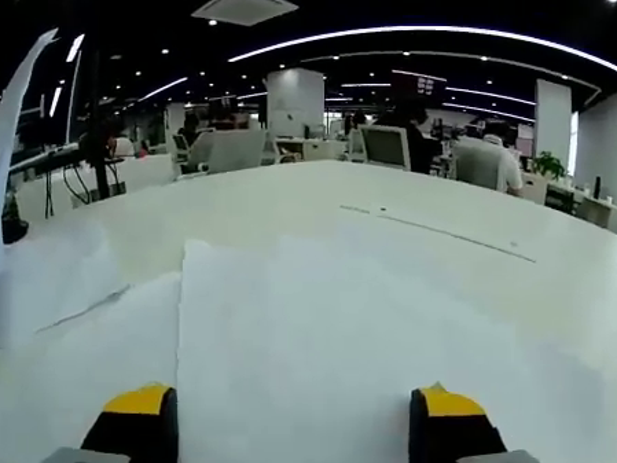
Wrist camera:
### How far from point column 149, row 103 is point column 279, row 43 in centimetres? Digits only.
288.5

### Find which of point column 278, row 316 and point column 245, row 352 lies farther from the camera.
point column 278, row 316

### Give me the direct distance from point column 278, row 316 to point column 245, row 352. I need it in centimetres. Digits only.
3.7

### How far does point column 285, row 441 lie from the point of view of this shot in centimetres? Digits only.
9.1

### What's the z-distance of point column 149, row 103 from the camera in centimetres? Digits only.
486.2

### Now determine: point column 279, row 43 or point column 143, row 125, which is farther from the camera?
point column 143, row 125

### At what distance from the camera does point column 324, row 278 appear in centimetres? Digits only.
22.3

